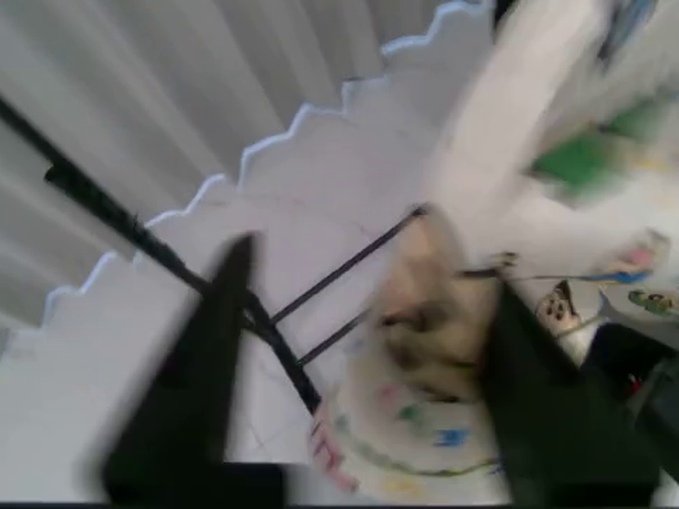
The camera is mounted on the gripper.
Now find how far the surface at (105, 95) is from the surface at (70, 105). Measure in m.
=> I'd say 0.09 meters.
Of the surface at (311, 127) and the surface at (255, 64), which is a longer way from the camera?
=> I think the surface at (311, 127).
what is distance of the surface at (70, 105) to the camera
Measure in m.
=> Roughly 1.06 meters.
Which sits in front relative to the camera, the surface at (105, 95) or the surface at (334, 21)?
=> Going with the surface at (105, 95).
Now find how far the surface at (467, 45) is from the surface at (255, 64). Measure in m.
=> My estimate is 0.68 meters.
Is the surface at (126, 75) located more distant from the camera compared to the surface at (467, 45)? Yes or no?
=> No
